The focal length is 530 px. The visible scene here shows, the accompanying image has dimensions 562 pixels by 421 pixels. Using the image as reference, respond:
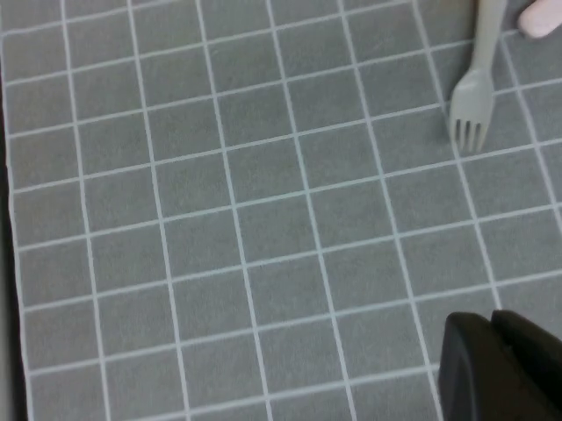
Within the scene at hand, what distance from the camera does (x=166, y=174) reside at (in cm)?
36.7

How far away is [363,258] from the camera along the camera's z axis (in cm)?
34.0

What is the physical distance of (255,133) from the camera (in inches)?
14.45

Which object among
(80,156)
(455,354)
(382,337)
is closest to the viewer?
(455,354)

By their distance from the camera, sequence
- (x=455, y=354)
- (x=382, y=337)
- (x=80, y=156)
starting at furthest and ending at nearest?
(x=80, y=156), (x=382, y=337), (x=455, y=354)

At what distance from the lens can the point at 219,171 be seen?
363mm

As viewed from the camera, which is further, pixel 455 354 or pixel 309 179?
pixel 309 179

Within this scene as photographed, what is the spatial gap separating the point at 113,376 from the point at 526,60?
1.121ft

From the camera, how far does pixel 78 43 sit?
399mm

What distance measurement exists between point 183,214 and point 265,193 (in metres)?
0.057

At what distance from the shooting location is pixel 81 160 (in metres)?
0.376

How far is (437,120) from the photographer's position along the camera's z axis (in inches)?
13.99

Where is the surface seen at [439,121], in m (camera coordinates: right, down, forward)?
(0.108, -0.064, 0.355)

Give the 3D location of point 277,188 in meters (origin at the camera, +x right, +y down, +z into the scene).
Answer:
(-0.001, -0.020, 0.356)

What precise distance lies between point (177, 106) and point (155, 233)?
0.306ft

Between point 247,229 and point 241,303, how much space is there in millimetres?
49

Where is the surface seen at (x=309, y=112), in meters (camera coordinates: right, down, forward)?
(0.022, -0.073, 0.367)

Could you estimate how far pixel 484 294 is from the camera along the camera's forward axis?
0.328 metres

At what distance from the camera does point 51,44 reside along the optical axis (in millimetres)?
402

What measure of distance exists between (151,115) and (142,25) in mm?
73

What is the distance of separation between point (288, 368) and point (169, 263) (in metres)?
0.103

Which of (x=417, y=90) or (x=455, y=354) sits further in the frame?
(x=417, y=90)

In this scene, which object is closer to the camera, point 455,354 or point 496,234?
point 455,354
